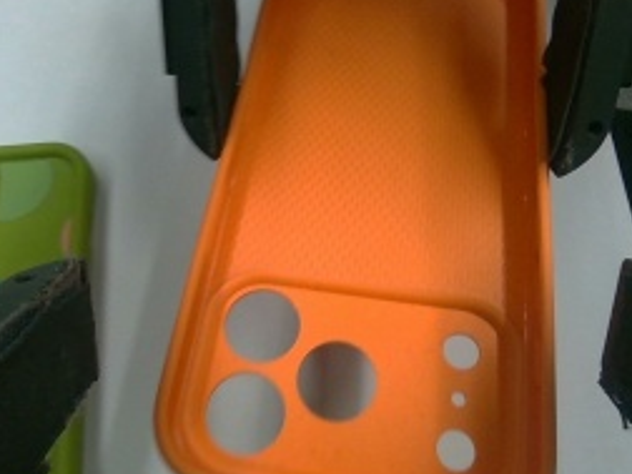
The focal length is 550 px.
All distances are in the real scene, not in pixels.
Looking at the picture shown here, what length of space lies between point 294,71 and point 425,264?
65 millimetres

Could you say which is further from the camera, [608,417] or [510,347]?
[608,417]

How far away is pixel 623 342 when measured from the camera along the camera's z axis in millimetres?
82

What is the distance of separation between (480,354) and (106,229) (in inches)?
5.69

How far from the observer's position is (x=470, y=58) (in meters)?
0.152

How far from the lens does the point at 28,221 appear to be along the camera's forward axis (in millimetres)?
191

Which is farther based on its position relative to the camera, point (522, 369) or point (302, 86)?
point (302, 86)

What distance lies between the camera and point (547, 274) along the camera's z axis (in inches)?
4.63

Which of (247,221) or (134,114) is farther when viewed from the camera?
(134,114)

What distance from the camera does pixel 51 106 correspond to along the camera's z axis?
228 mm

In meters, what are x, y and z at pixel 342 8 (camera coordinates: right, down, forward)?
(0.008, -0.067, 0.160)

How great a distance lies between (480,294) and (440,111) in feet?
0.168

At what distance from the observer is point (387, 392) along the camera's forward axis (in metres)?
0.117

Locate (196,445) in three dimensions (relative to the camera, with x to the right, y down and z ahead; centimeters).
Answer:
(-2.5, 4.3, 11.1)

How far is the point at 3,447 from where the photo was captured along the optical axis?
0.209 ft

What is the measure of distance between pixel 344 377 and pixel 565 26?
91 mm

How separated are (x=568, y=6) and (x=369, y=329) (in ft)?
0.270

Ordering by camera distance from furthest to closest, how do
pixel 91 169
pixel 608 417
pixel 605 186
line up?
pixel 605 186 > pixel 91 169 > pixel 608 417

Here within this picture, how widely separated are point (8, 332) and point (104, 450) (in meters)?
0.120

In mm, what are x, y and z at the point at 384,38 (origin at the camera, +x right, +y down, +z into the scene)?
(19, -56, 155)

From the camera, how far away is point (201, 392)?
4.61 inches

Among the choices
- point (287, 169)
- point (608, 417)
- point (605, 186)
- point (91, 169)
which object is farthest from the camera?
point (605, 186)

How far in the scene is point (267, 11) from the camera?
15.3cm
